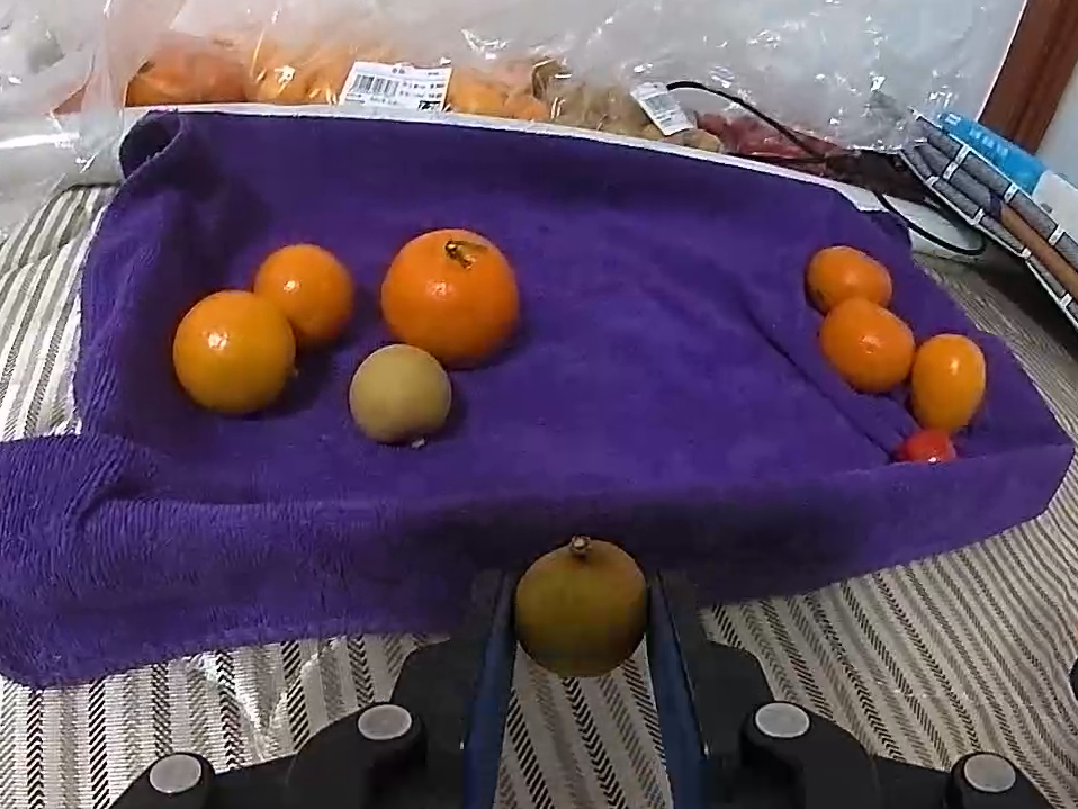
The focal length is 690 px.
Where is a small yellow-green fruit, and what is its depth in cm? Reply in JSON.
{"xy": [582, 610], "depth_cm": 10.7}
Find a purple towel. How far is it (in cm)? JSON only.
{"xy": [645, 362], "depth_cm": 24.2}
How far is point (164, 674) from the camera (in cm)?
12.4
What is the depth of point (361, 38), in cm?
33.7
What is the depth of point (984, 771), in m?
0.062
